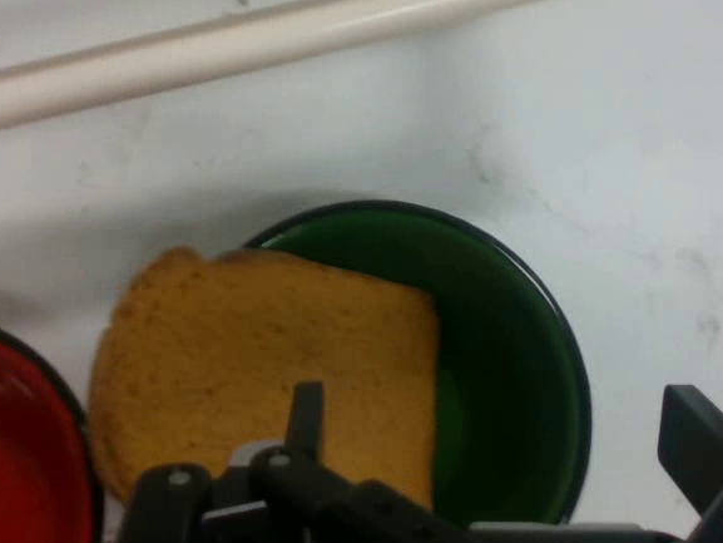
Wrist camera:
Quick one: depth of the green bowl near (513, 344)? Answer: 30.2 cm
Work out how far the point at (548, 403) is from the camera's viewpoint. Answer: 28.9 cm
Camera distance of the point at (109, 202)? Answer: 35.8 cm
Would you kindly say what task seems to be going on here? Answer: The gripper seems to be picking up a slice of bread or placing it in a bowl.
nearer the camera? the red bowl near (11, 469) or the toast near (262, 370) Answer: the toast
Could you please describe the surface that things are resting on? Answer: A white surface with faint smudges
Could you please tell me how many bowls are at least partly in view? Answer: Two bowls
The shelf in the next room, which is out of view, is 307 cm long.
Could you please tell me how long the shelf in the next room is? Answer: 307 cm
